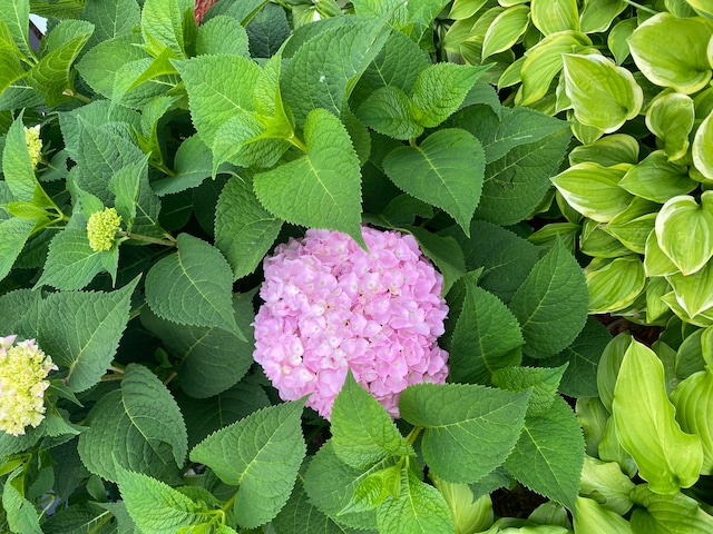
Q: What distance separates the yellow-green hosta leaf at (x=653, y=424) from the white-green hydrangea bud at (x=33, y=144) (centimetres)? No need to be exact. Write numbers in words.
A: Fifty-eight centimetres.
